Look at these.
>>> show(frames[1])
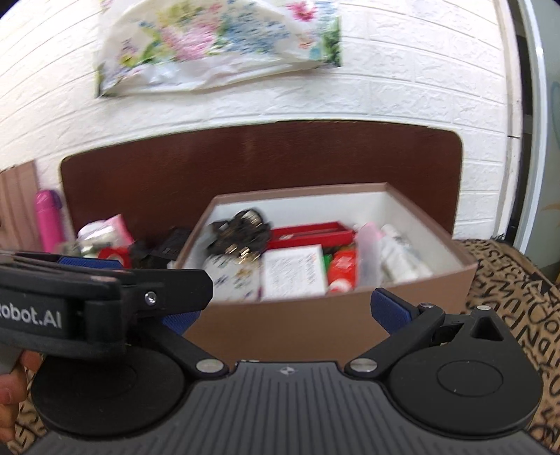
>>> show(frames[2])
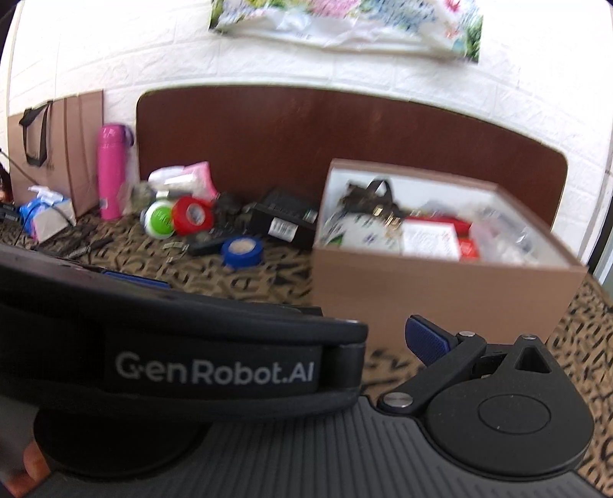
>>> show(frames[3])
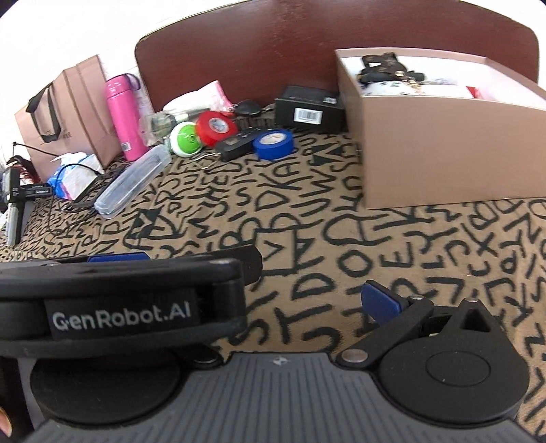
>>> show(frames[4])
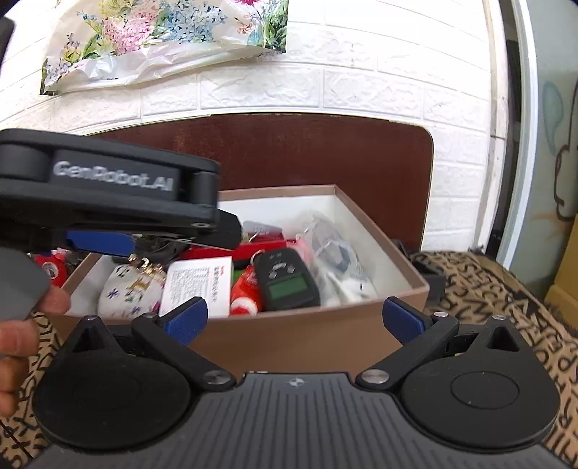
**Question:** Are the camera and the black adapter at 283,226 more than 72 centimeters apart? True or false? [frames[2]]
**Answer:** False.

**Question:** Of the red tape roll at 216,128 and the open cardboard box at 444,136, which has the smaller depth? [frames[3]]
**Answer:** The open cardboard box.

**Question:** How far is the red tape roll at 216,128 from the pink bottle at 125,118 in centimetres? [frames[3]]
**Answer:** 23.6 centimeters.

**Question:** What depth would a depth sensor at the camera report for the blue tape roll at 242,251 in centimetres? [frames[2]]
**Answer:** 38.3 centimeters.

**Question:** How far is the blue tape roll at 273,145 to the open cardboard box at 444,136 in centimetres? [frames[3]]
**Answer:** 22.5 centimeters.

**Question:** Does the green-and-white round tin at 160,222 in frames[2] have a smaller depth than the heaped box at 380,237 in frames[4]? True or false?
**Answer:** False.

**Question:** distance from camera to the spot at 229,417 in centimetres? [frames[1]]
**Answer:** 4.0 centimeters.

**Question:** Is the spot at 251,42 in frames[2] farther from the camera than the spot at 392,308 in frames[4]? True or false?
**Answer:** True.

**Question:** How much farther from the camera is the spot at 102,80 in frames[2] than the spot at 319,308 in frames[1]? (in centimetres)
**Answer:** 20.7 centimeters.

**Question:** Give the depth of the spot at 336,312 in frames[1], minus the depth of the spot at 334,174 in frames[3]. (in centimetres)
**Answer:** -9.0 centimeters.

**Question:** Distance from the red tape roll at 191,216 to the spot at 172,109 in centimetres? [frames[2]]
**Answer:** 21.3 centimeters.

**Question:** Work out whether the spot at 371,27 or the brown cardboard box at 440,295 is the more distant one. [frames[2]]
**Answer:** The spot at 371,27.

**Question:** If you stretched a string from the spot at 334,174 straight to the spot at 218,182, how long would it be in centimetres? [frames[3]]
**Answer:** 14.9 centimeters.

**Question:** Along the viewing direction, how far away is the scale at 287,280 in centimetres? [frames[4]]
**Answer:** 23.8 centimeters.

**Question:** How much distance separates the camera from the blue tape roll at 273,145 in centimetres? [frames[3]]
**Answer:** 34.1 centimeters.

